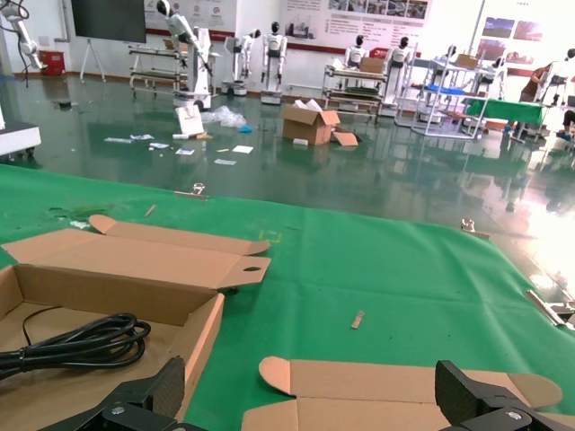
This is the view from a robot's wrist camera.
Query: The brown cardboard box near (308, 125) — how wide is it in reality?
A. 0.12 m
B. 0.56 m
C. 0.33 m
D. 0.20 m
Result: C.
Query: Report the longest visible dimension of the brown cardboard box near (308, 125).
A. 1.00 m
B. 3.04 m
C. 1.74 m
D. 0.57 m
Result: D.
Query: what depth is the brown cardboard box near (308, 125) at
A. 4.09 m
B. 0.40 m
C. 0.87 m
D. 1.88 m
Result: A.
